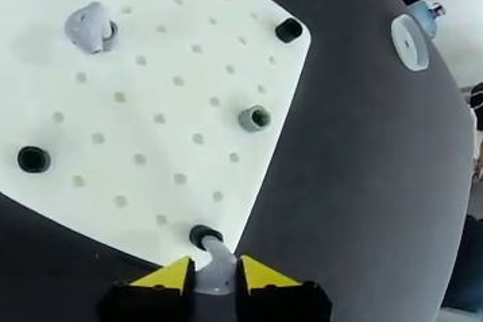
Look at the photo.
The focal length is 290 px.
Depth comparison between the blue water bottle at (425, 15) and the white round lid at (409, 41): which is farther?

blue water bottle

